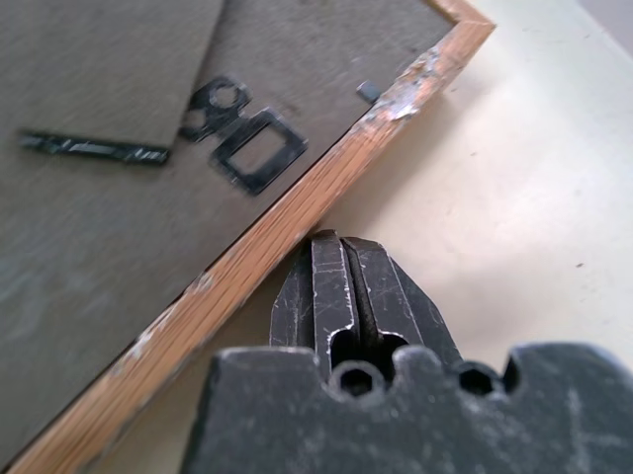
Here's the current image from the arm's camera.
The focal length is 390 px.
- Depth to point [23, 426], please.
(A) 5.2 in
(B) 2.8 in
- B
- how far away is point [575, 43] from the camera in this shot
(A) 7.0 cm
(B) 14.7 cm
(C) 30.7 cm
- B
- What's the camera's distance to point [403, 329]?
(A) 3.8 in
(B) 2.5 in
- B
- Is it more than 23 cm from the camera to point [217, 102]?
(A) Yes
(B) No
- B
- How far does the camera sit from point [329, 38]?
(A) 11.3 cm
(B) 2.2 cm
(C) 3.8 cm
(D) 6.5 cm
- A
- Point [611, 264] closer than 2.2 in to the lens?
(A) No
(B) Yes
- A
